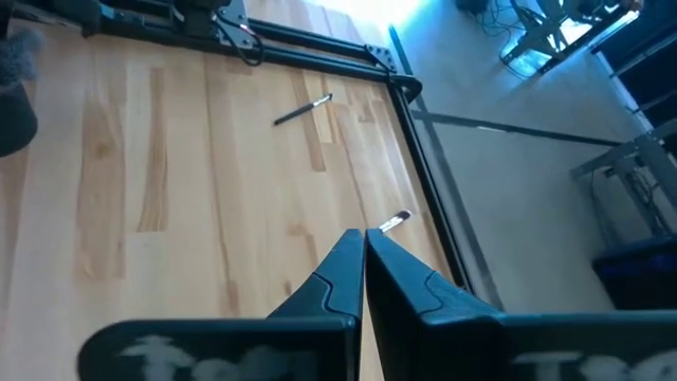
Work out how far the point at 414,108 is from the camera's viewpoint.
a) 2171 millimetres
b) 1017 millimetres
a
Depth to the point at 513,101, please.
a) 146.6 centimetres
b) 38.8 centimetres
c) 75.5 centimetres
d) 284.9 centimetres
d
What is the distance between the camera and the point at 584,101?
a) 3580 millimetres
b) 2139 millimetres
a
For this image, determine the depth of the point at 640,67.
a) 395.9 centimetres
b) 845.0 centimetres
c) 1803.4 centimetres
a
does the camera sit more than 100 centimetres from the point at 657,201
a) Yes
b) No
a
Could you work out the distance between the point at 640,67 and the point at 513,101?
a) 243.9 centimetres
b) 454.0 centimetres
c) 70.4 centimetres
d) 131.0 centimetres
a
